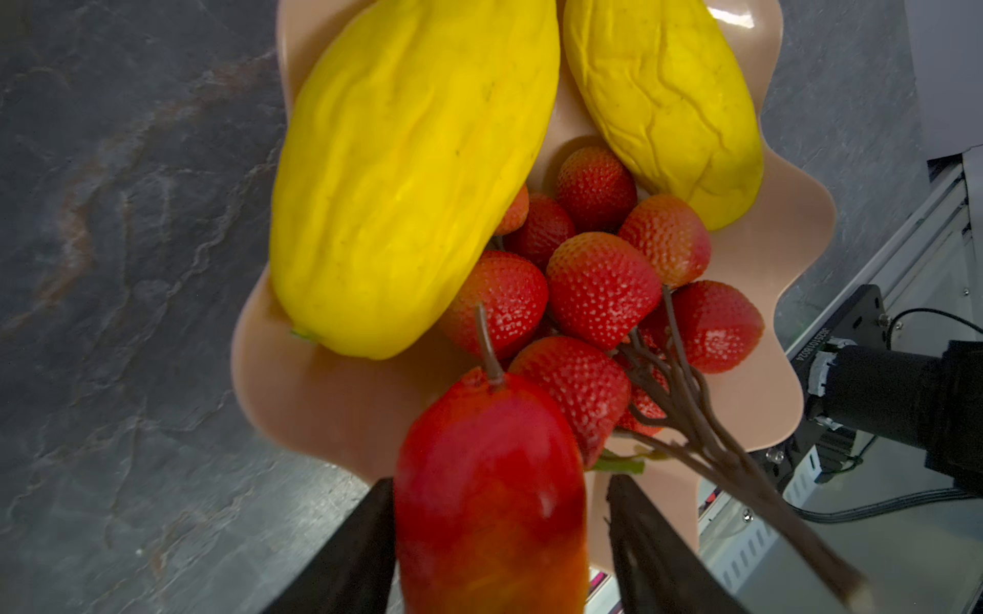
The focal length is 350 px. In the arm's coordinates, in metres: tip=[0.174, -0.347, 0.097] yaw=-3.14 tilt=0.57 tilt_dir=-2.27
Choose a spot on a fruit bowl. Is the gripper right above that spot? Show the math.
Fruit bowl: at (339, 408)
Where the gripper would land: (493, 501)
Offset right in the picture ≈ -0.039 m
Offset up in the picture ≈ 0.021 m
Picture right, in the arm's axes = (cos(yaw), sin(yaw)) = (cos(-3.14), sin(-3.14)) = (-1.000, -0.002)
Picture up, in the arm's axes = (-sin(yaw), cos(yaw)) = (0.002, -1.000)
Move = offset right × picture right + offset up × picture up = -0.039 × (-1.000, -0.002) + 0.021 × (0.002, -1.000) = (0.039, -0.021) m
Target = tip + move = (0.174, -0.347) + (0.039, -0.021) = (0.213, -0.368) m
Distance to move = √(0.039² + (-0.021)²) = 0.044 m
Lined up (within 0.02 m)? 0.044 ≥ 0.02, so no
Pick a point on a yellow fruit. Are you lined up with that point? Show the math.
Yellow fruit: at (425, 107)
Where the gripper would land: (493, 501)
Offset right in the picture ≈ -0.020 m
Offset up in the picture ≈ 0.091 m
Picture right, in the arm's axes = (cos(yaw), sin(yaw)) = (cos(-3.14), sin(-3.14)) = (-1.000, -0.002)
Picture up, in the arm's axes = (-sin(yaw), cos(yaw)) = (0.002, -1.000)
Move = offset right × picture right + offset up × picture up = -0.020 × (-1.000, -0.002) + 0.091 × (0.002, -1.000) = (0.020, -0.091) m
Target = tip + move = (0.174, -0.347) + (0.020, -0.091) = (0.194, -0.438) m
Distance to move = √(0.020² + (-0.091)²) = 0.093 m
Lined up (within 0.02 m)? 0.093 ≥ 0.02, so no
